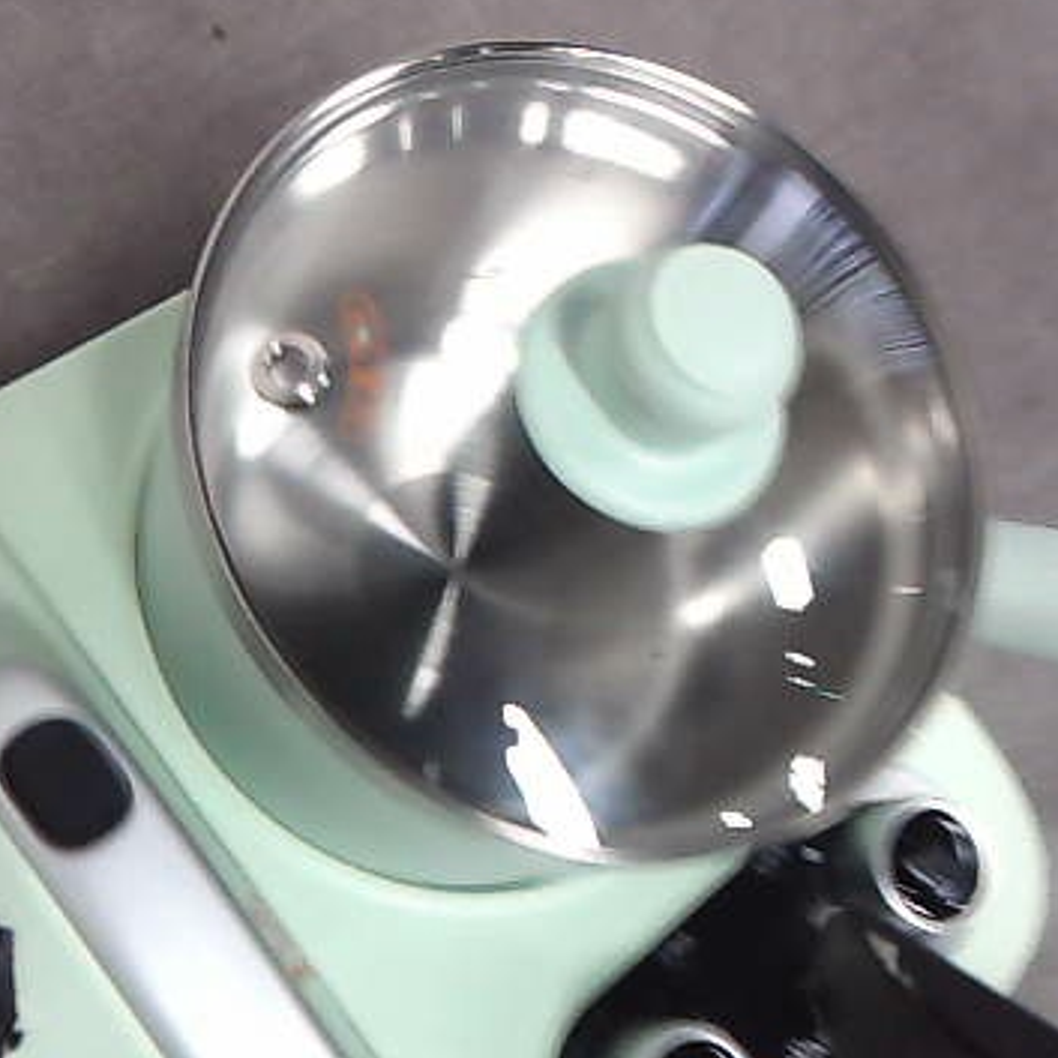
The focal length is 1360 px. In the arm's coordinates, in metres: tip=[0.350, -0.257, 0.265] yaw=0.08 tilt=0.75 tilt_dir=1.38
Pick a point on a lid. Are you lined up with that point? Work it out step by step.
Lid: at (588, 508)
Going straight down, the gripper lands at: (271, 1039)
Offset right in the picture ≈ 0.047 m
Offset up in the picture ≈ 0.085 m
Picture right, in the arm's axes = (cos(yaw), sin(yaw)) = (cos(0.08), sin(0.08)) = (0.997, 0.080)
Picture up, in the arm's axes = (-sin(yaw), cos(yaw)) = (-0.080, 0.997)
Move = offset right × picture right + offset up × picture up = 0.047 × (0.997, 0.080) + 0.085 × (-0.080, 0.997) = (0.040, 0.089) m
Target = tip + move = (0.350, -0.257) + (0.040, 0.089) = (0.390, -0.168) m
Distance to move = √(0.040² + 0.089²) = 0.098 m
Lined up (within 0.02 m)? 0.098 ≥ 0.02, so no
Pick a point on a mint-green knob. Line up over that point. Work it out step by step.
Mint-green knob: at (660, 361)
Going straight down, the gripper lands at: (271, 1039)
Offset right in the picture ≈ 0.049 m
Offset up in the picture ≈ 0.096 m
Picture right, in the arm's axes = (cos(yaw), sin(yaw)) = (cos(0.08), sin(0.08)) = (0.997, 0.080)
Picture up, in the arm's axes = (-sin(yaw), cos(yaw)) = (-0.080, 0.997)
Move = offset right × picture right + offset up × picture up = 0.049 × (0.997, 0.080) + 0.096 × (-0.080, 0.997) = (0.041, 0.100) m
Target = tip + move = (0.350, -0.257) + (0.041, 0.100) = (0.391, -0.157) m
Distance to move = √(0.041² + 0.100²) = 0.108 m
Lined up to begin with (within 0.02 m)? 0.108 ≥ 0.02, so no
